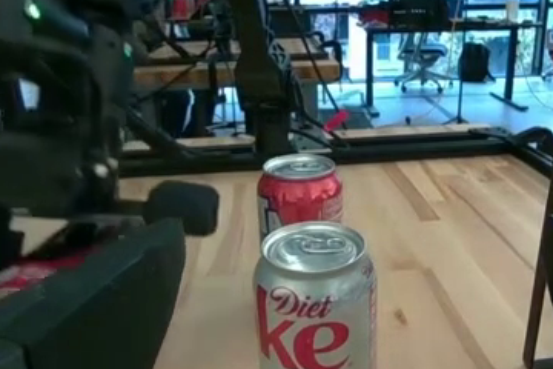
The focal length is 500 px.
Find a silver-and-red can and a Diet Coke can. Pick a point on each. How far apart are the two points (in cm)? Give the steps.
Silver-and-red can: pixel (301, 197), depth ≈ 35.6 cm
Diet Coke can: pixel (315, 269), depth ≈ 23.5 cm
Offset across the image ≈ 2.8 cm
Depth offset = 35.6 - 23.5 = 12.1 cm
Total distance = √(offset across the image² + depth offset²) = √(2.8² + 12.1²) = 12.4 cm
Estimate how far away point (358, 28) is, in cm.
363.8
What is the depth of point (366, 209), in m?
0.60
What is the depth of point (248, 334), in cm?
38.5
